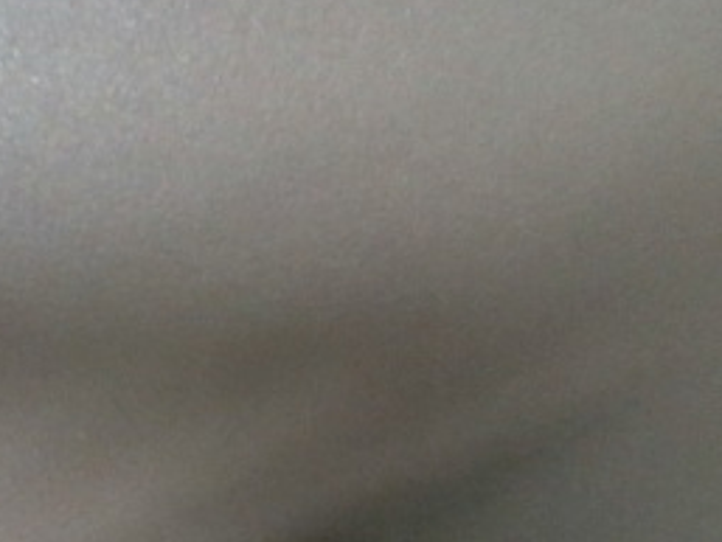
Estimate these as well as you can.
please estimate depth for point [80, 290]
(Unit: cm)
14 centimetres.
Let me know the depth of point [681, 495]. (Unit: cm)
16 centimetres.
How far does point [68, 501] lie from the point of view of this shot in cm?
14 centimetres.
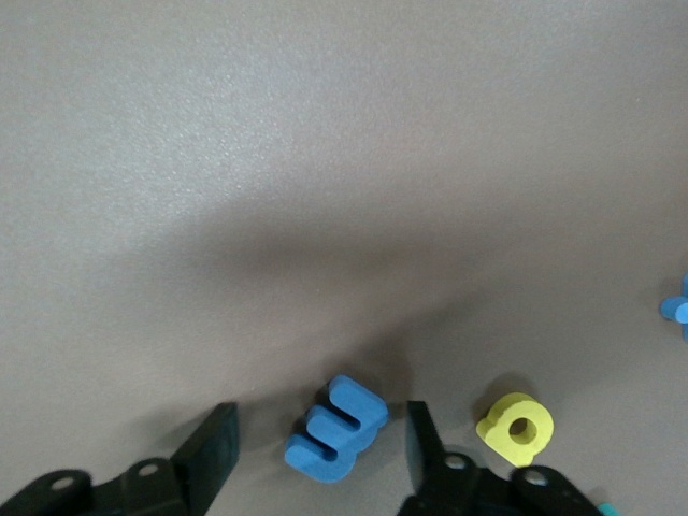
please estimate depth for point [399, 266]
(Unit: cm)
15 centimetres.
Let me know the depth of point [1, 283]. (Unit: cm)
13 centimetres.
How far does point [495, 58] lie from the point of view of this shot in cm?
14 centimetres.
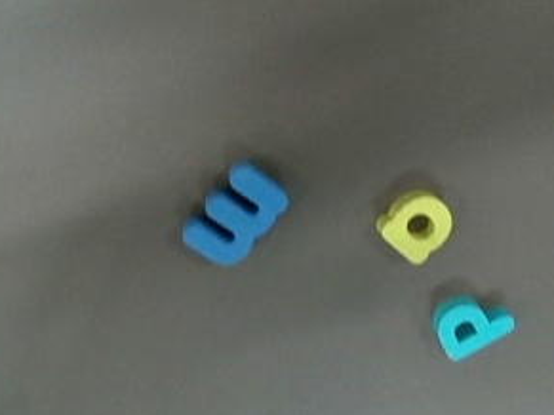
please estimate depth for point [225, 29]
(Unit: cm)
25 centimetres.
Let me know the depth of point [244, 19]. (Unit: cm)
25 centimetres.
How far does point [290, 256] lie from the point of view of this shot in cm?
29 centimetres.
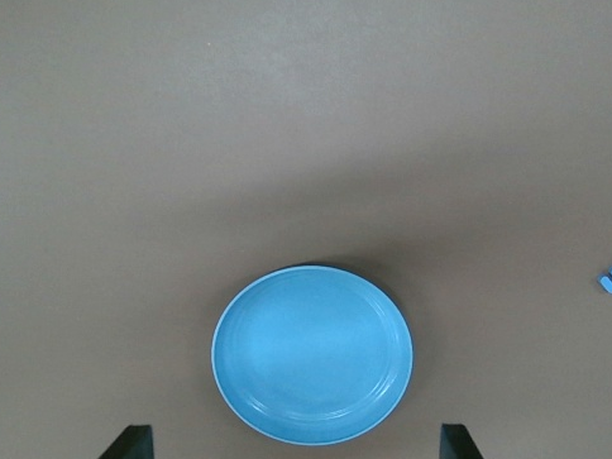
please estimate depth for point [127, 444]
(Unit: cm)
13 centimetres.
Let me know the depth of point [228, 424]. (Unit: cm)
52 centimetres.
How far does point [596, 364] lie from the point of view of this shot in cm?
50 centimetres.
